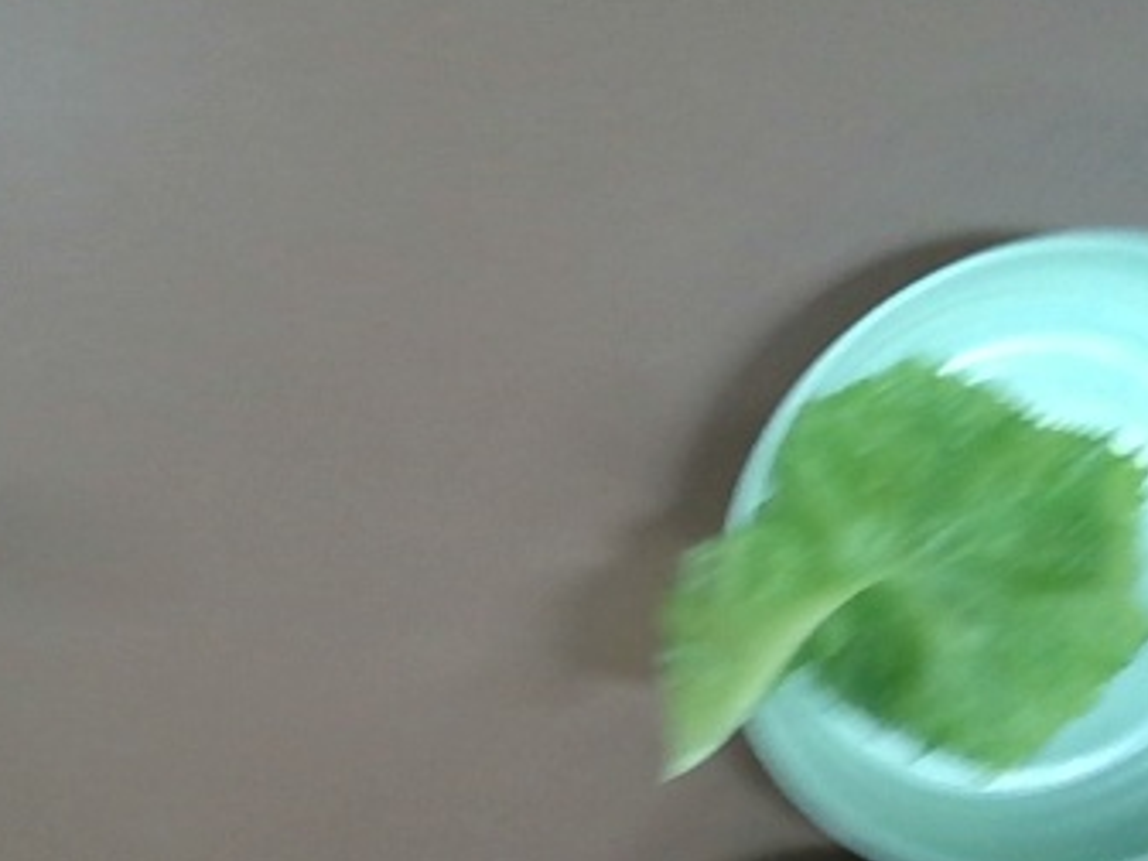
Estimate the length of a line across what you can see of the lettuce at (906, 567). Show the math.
True size ≈ 14.5 cm
Edges: (677, 570), (1145, 565)
Apparent size = √((1145 − 677)² + (570 − 565)²) = 468 px
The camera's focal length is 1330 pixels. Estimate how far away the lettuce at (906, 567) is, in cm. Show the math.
Distance = focal length × true size / apparent size = 1330 × 14.5 / 468 = 41.2 cm
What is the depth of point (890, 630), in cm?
40.0
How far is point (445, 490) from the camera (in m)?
0.41
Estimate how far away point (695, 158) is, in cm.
38.9
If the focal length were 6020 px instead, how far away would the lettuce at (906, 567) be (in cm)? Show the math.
Distance = focal length × true size / apparent size = 6020 × 14.5 / 468 = 186.5 cm
